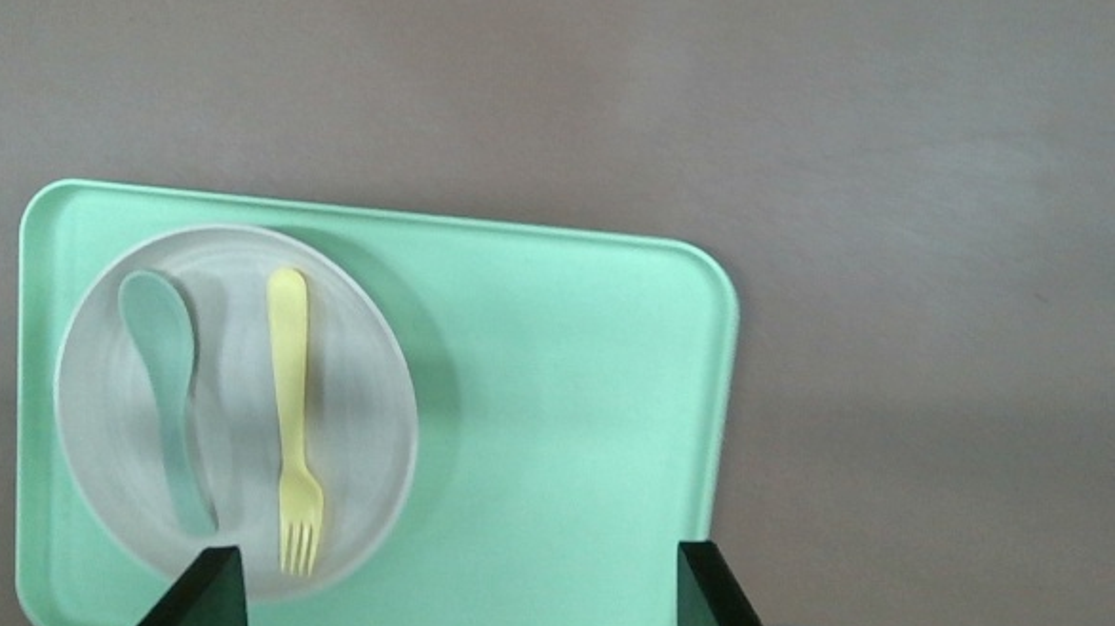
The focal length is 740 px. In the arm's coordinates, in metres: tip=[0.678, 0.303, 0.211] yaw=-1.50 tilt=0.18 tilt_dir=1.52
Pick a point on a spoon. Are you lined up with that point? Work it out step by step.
Spoon: at (156, 322)
Where the gripper would land: (558, 368)
Error right in the picture ≈ -0.207 m
Error up in the picture ≈ 0.023 m
Picture right, in the arm's axes = (cos(yaw), sin(yaw)) = (cos(-1.50), sin(-1.50)) = (0.071, -0.997)
Picture up, in the arm's axes = (-sin(yaw), cos(yaw)) = (0.997, 0.071)
Move = error right × picture right + error up × picture up = -0.207 × (0.071, -0.997) + 0.023 × (0.997, 0.071) = (0.008, 0.208) m
New position = tip + move = (0.678, 0.303) + (0.008, 0.208) = (0.686, 0.511) m
Distance to move = √(0.008² + 0.208²) = 0.208 m
Lined up (within 0.02 m)? 0.208 ≥ 0.02, so no
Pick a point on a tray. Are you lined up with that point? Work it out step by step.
Tray: at (571, 352)
Where the gripper would land: (558, 368)
Error right in the picture ≈ 0.007 m
Error up in the picture ≈ 0.009 m
Picture right, in the arm's axes = (cos(yaw), sin(yaw)) = (cos(-1.50), sin(-1.50)) = (0.071, -0.997)
Picture up, in the arm's axes = (-sin(yaw), cos(yaw)) = (0.997, 0.071)
Move = error right × picture right + error up × picture up = 0.007 × (0.071, -0.997) + 0.009 × (0.997, 0.071) = (0.009, -0.006) m
New position = tip + move = (0.678, 0.303) + (0.009, -0.006) = (0.687, 0.297) m
Distance to move = √(0.009² + (-0.006)²) = 0.011 m
Lined up (within 0.02 m)? 0.011 < 0.02, so yes
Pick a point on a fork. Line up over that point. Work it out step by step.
Fork: at (301, 495)
Where the gripper would land: (558, 368)
Error right in the picture ≈ -0.137 m
Error up in the picture ≈ -0.070 m
Picture right, in the arm's axes = (cos(yaw), sin(yaw)) = (cos(-1.50), sin(-1.50)) = (0.071, -0.997)
Picture up, in the arm's axes = (-sin(yaw), cos(yaw)) = (0.997, 0.071)
Move = error right × picture right + error up × picture up = -0.137 × (0.071, -0.997) + (-0.070) × (0.997, 0.071) = (-0.080, 0.132) m
New position = tip + move = (0.678, 0.303) + (-0.080, 0.132) = (0.598, 0.435) m
Distance to move = √((-0.080)² + 0.132²) = 0.154 m
Lined up before moving (within 0.02 m)? 0.154 ≥ 0.02, so no
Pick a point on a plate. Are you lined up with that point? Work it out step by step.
Plate: at (221, 265)
Where the gripper would land: (558, 368)
Error right in the picture ≈ -0.175 m
Error up in the picture ≈ 0.052 m
Picture right, in the arm's axes = (cos(yaw), sin(yaw)) = (cos(-1.50), sin(-1.50)) = (0.071, -0.997)
Picture up, in the arm's axes = (-sin(yaw), cos(yaw)) = (0.997, 0.071)
Move = error right × picture right + error up × picture up = -0.175 × (0.071, -0.997) + 0.052 × (0.997, 0.071) = (0.039, 0.178) m
New position = tip + move = (0.678, 0.303) + (0.039, 0.178) = (0.717, 0.481) m
Distance to move = √(0.039² + 0.178²) = 0.182 m
Lined up (within 0.02 m)? 0.182 ≥ 0.02, so no
